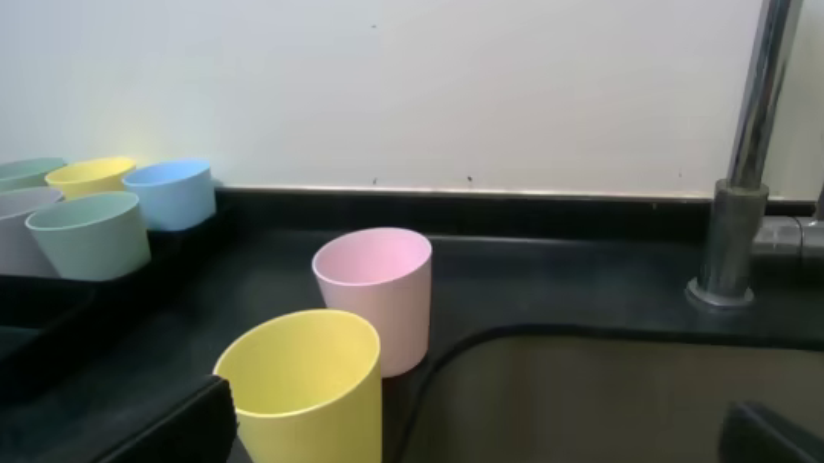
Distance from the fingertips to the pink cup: 26.6 centimetres.
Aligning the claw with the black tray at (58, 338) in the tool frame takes 28.9 centimetres left and 14.7 centimetres down.
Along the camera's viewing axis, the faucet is 36.5 centimetres out.
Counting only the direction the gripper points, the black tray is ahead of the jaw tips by 18.8 centimetres.
